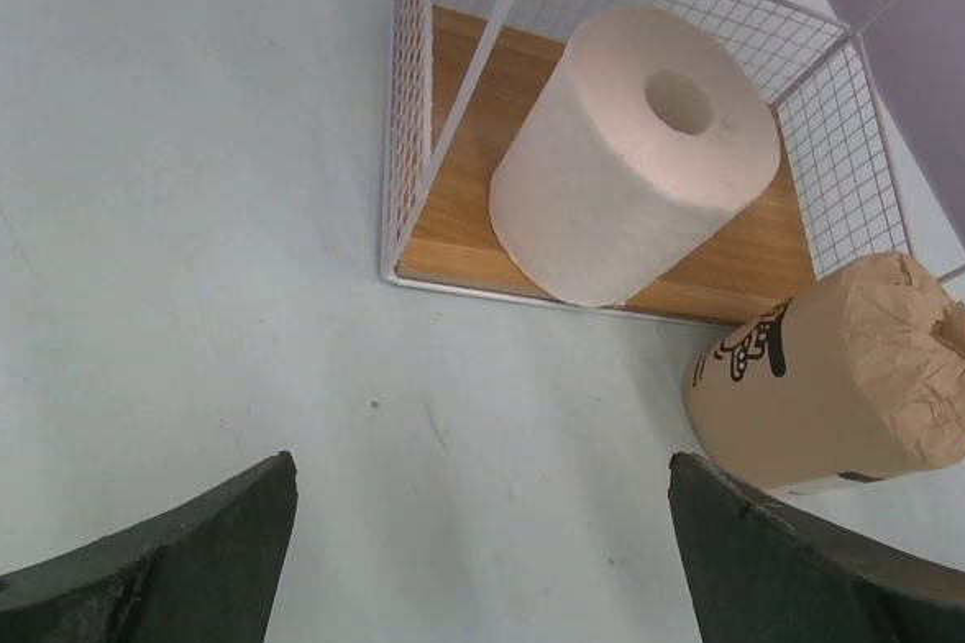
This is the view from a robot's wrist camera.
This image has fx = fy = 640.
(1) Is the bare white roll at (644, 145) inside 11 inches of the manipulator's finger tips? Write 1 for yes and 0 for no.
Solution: 1
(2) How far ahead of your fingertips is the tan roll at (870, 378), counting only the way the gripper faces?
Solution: 3.9 inches
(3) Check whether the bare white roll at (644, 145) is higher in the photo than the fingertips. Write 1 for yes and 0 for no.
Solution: 1
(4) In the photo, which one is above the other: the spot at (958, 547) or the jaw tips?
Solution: the jaw tips
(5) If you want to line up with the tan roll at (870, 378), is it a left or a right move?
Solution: right
